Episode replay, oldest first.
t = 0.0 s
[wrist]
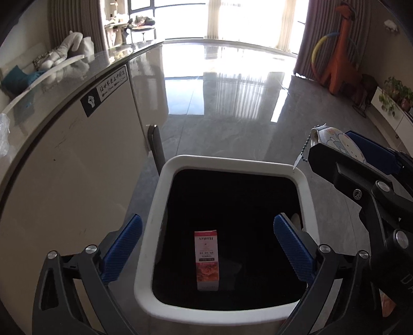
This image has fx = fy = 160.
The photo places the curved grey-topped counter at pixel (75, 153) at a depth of 14 cm.
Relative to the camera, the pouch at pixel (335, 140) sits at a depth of 8 cm.
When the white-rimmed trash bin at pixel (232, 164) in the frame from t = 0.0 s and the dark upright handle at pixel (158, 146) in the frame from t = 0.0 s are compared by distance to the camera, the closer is the white-rimmed trash bin.
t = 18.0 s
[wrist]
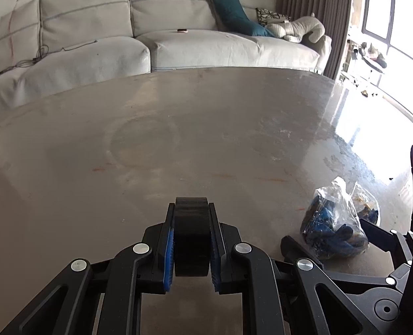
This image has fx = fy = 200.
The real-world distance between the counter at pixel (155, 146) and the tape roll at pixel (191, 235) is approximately 19 cm.
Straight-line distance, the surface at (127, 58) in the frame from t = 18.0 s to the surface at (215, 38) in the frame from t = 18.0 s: 55 cm.
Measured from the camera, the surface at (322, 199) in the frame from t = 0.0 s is 51 cm away.
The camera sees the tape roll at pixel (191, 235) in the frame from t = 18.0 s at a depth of 10 cm.
